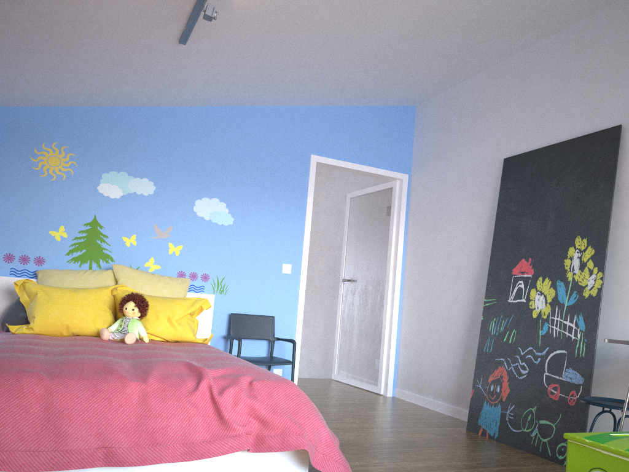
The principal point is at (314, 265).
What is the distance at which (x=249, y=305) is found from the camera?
4.58 meters

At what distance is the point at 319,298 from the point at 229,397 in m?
4.65

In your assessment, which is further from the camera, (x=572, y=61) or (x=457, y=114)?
(x=457, y=114)

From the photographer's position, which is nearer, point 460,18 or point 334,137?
point 460,18

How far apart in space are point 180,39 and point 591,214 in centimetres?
263

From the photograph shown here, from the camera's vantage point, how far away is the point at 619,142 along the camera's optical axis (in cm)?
322

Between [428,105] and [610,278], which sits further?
[428,105]

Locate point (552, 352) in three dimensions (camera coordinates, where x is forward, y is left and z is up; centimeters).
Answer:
(334, -146, -53)

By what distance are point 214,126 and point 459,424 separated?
3054mm

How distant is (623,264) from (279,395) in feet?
7.10

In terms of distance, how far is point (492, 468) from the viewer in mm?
2936

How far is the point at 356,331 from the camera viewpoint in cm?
565

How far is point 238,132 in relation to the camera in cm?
459

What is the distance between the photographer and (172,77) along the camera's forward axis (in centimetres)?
372

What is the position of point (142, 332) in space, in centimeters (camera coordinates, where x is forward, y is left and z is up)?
(341, 108, -41)

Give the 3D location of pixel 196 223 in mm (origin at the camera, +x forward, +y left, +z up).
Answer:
(4424, 957, 346)

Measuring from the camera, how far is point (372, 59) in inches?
152

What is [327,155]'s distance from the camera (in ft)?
16.2

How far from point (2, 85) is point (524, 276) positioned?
3.64m

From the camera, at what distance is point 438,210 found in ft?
15.8

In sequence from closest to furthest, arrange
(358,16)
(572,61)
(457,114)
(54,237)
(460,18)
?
(358,16), (460,18), (572,61), (54,237), (457,114)

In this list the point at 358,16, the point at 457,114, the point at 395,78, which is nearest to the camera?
the point at 358,16

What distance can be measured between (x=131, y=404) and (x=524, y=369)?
2.48 m
